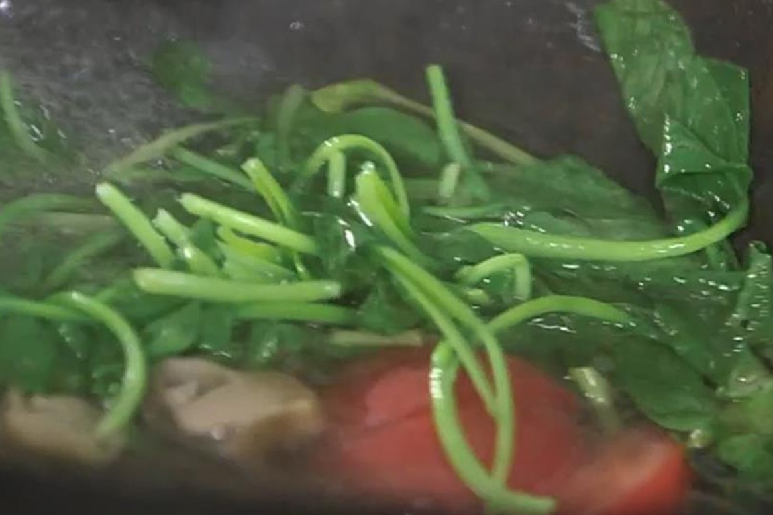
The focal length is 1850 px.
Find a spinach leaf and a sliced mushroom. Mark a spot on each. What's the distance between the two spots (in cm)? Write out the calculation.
Spinach leaf: pixel (679, 103), depth: about 45.9 cm
Sliced mushroom: pixel (238, 406), depth: about 38.9 cm
Gap in the image plane: about 12.6 cm
Depth gap = 45.9 - 38.9 = 7.0 cm
Total distance = sqrt(gap in the image plane^2 + depth gap^2) = sqrt(12.6^2 + 7.0^2) = 14.4 cm
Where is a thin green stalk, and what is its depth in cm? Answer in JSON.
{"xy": [604, 246], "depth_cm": 43.3}
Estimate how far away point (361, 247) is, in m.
0.425
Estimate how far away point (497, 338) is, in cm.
41.7
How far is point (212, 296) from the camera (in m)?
0.412
